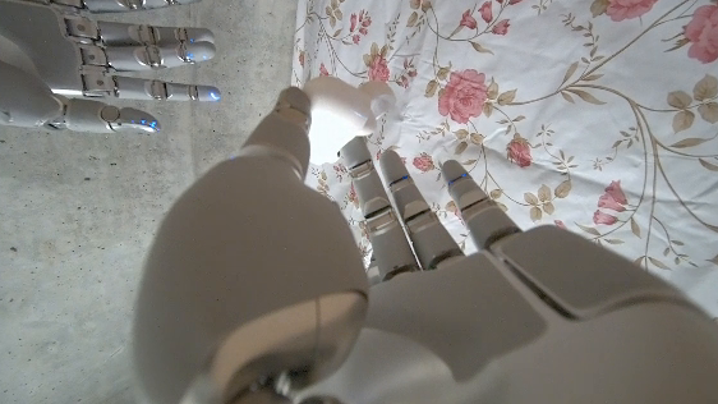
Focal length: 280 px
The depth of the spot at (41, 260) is 659mm.
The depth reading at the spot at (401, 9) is 513mm.
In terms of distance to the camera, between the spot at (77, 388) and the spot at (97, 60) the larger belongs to the spot at (77, 388).
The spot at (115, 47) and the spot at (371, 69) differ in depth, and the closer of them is the spot at (115, 47).
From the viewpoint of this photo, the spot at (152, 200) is 771mm away.
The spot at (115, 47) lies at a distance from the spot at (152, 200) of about 621mm.
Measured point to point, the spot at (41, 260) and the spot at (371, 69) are 840mm apart.
